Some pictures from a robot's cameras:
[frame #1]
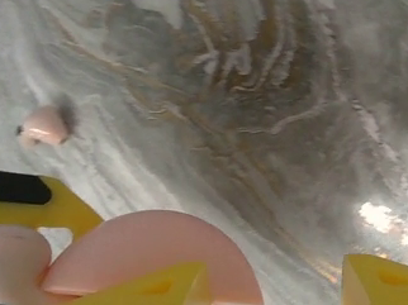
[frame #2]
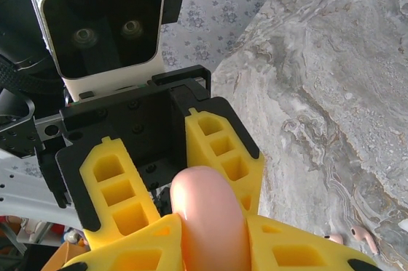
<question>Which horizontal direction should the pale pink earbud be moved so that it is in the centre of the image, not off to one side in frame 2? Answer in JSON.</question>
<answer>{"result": "left"}</answer>
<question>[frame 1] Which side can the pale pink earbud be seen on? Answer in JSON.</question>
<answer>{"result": "left"}</answer>
